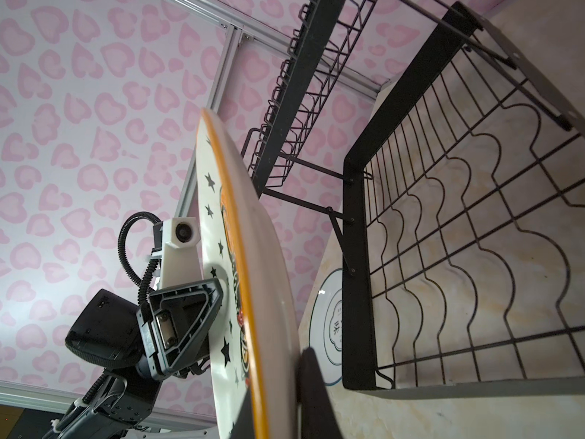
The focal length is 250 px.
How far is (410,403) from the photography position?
0.299 m

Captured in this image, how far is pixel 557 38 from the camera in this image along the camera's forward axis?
0.262 meters

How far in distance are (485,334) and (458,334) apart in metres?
0.026

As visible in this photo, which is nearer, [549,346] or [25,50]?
[549,346]

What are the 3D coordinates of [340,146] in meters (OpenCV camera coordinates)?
(0.138, -0.198, 0.739)

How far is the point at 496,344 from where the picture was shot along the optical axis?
213 millimetres

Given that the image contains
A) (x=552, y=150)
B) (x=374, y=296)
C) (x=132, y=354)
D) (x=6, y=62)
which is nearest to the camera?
(x=552, y=150)

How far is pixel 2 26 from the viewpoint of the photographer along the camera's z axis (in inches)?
21.60

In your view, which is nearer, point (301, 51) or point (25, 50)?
point (301, 51)

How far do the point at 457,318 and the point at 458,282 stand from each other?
0.110ft

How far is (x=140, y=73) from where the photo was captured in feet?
2.012

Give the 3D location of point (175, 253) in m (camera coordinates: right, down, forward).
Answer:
(-0.126, 0.034, 0.261)

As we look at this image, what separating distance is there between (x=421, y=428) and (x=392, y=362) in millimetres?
63

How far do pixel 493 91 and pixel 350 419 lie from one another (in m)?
0.454

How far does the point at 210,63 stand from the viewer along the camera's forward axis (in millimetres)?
639

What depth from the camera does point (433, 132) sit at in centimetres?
37.3

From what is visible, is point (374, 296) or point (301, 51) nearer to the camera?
point (301, 51)

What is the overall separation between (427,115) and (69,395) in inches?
42.35

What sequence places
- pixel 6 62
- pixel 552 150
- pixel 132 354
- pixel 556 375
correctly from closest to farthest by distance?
pixel 556 375, pixel 552 150, pixel 132 354, pixel 6 62

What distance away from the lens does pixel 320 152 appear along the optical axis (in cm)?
73.0

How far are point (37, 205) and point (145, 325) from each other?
2.162 ft

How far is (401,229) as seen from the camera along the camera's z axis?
371mm

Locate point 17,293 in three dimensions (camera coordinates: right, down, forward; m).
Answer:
(-0.726, 0.181, 0.627)
